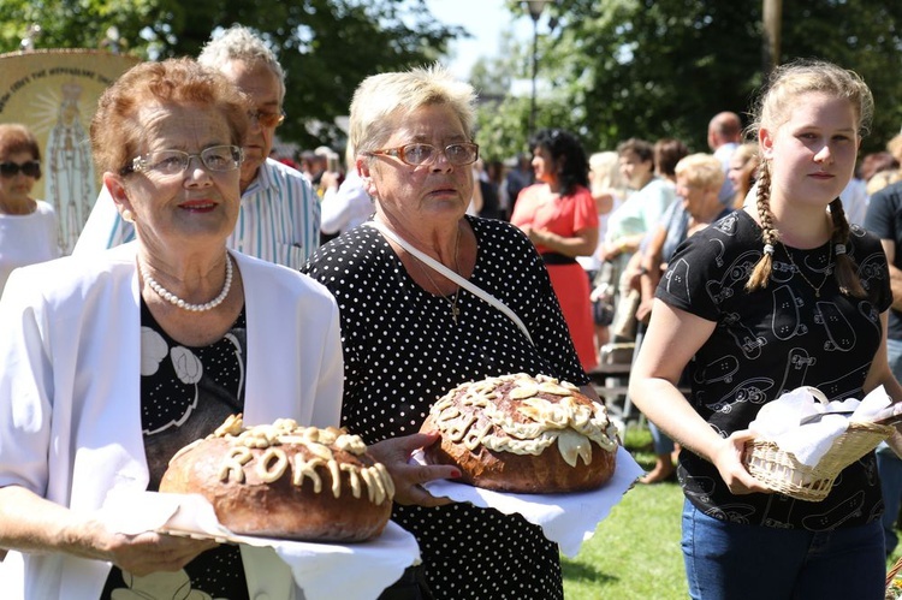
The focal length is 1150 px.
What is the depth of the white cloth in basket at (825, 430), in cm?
263.7
